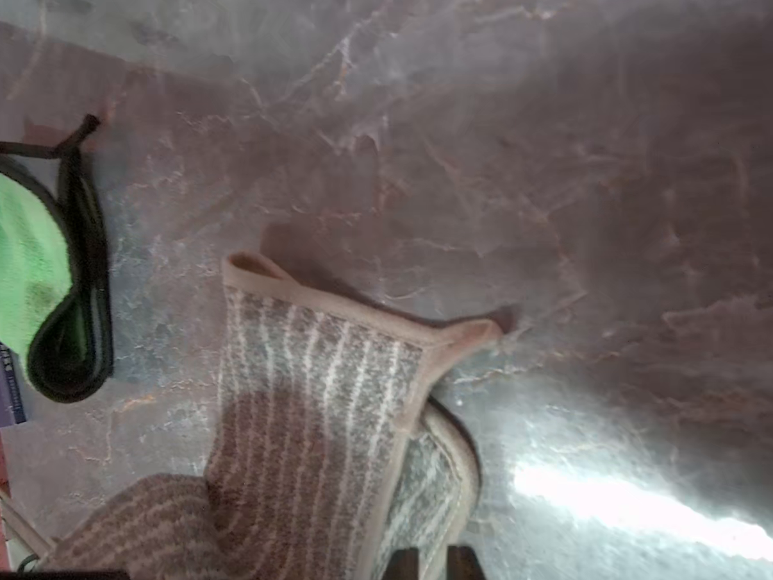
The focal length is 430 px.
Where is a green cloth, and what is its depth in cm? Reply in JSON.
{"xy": [18, 263], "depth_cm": 32.4}
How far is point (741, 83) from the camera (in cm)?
10.0
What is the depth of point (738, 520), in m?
0.112
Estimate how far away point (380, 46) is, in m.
0.154
